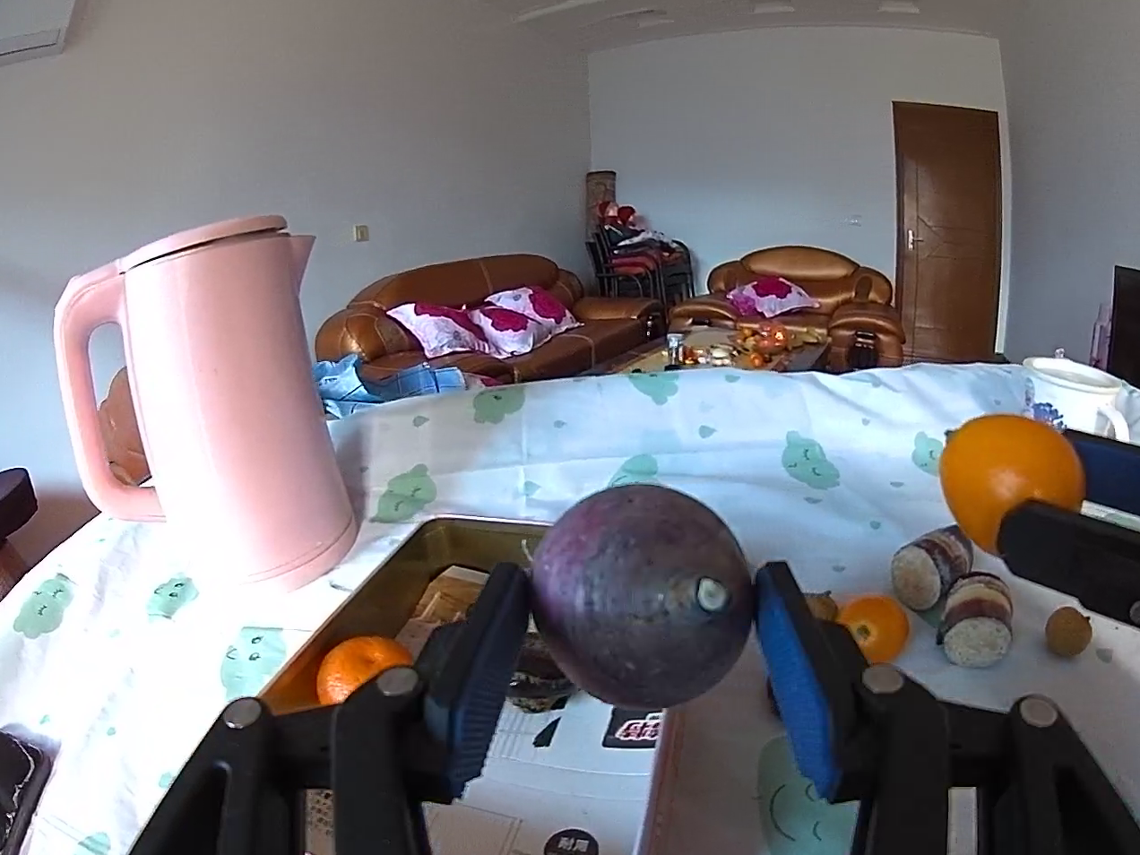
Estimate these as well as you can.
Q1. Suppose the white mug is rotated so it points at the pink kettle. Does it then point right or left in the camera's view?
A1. left

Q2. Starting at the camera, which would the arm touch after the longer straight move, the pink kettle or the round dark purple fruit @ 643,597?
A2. the pink kettle

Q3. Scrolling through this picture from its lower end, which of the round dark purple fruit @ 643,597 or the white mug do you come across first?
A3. the round dark purple fruit

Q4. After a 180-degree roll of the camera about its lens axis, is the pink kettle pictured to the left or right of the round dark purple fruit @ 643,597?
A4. right

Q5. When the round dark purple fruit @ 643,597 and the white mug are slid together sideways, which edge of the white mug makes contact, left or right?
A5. left

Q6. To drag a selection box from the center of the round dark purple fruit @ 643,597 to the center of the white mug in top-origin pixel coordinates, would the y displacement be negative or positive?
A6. negative

